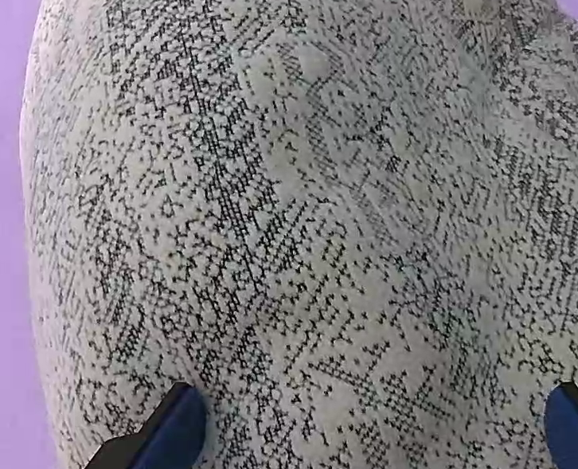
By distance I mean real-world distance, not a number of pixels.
How far from pixel (21, 459) is pixel (87, 410)?
Answer:
approx. 11.7 cm
Locate the speckled grey-and-white knit sweater and estimate the distance from the camera (cm).
Answer:
(348, 149), 14.1 cm
